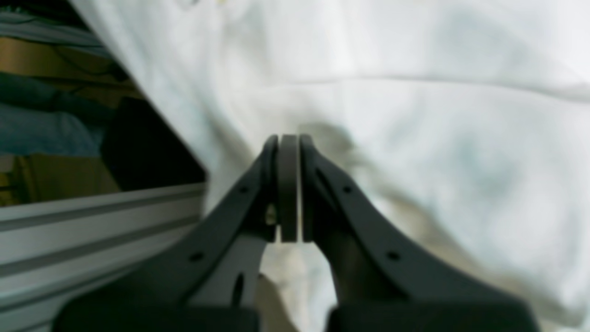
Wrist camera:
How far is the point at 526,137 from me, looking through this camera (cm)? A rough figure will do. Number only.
11

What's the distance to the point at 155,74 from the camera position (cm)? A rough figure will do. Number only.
21

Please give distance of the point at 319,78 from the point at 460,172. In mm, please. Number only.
91

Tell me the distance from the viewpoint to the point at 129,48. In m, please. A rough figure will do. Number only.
0.22

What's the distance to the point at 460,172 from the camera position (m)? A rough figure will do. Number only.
0.12

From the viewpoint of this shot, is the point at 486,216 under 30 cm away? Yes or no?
yes

